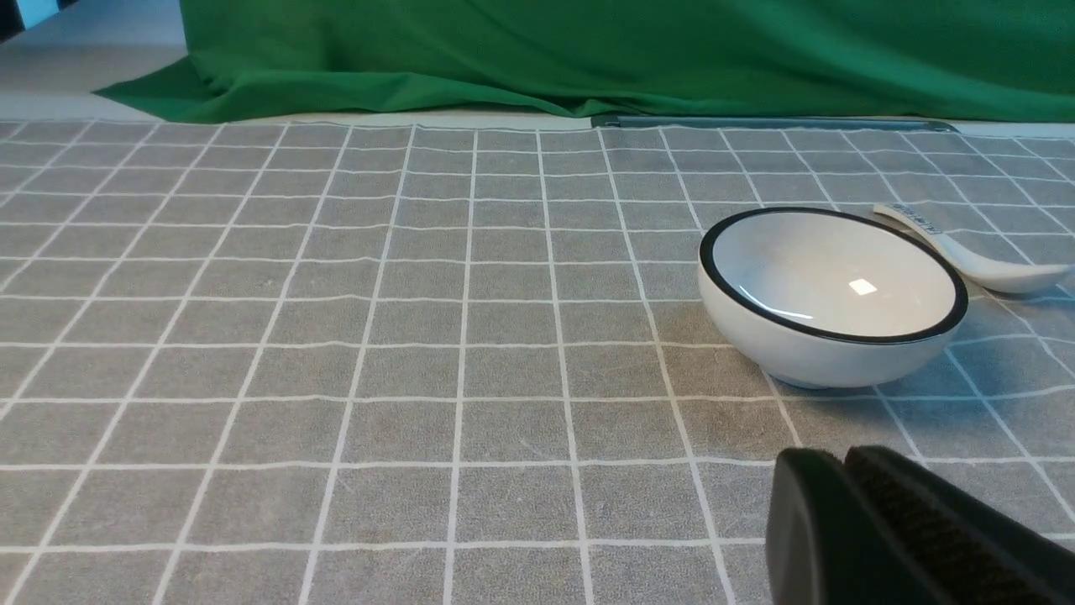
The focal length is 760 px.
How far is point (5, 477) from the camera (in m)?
0.297
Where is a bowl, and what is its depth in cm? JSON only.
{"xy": [834, 299], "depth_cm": 37.5}
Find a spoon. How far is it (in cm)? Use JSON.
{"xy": [1009, 278], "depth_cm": 41.8}
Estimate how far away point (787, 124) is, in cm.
62.1
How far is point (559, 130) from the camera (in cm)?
60.6
